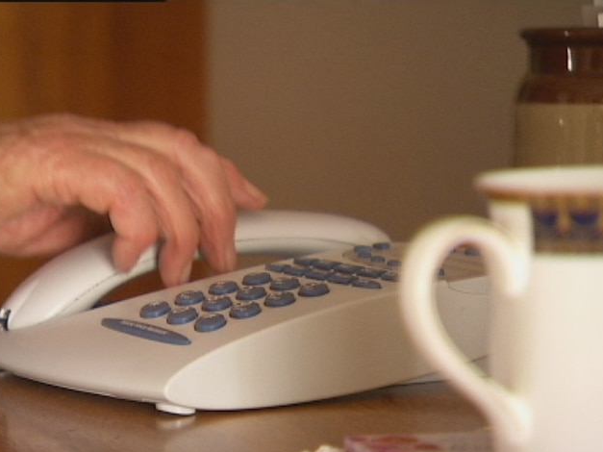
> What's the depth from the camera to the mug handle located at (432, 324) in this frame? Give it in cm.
Maybe 54.4 cm.
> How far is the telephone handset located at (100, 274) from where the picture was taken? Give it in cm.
Around 83.6 cm.
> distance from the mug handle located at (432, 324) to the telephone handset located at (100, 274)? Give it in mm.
Around 315 mm.
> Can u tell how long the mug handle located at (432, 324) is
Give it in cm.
About 6.6 cm.
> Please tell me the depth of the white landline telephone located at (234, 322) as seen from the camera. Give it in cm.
I'd say 75.3 cm.
